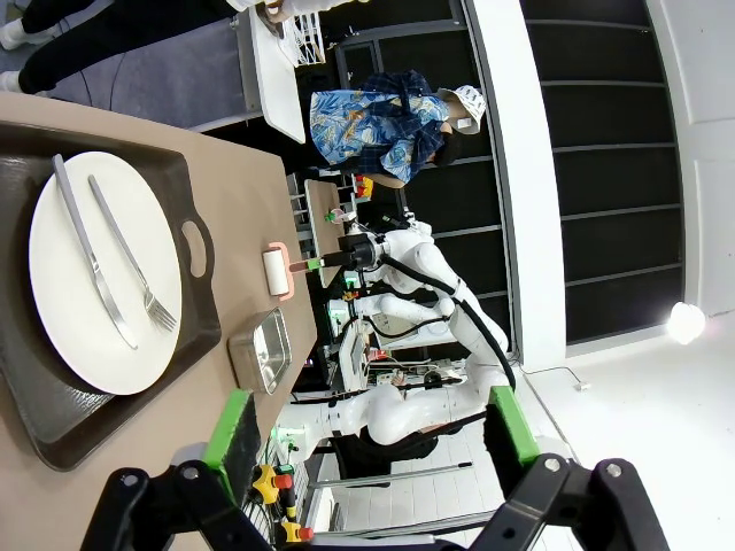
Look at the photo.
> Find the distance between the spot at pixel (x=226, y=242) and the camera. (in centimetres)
73.8 centimetres
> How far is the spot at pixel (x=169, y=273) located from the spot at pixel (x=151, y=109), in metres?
1.864 metres
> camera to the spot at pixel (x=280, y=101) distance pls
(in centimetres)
135.0 centimetres
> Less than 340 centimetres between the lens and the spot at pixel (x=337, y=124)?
yes
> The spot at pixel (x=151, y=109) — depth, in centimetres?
186.8 centimetres
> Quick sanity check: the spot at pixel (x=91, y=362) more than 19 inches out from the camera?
no
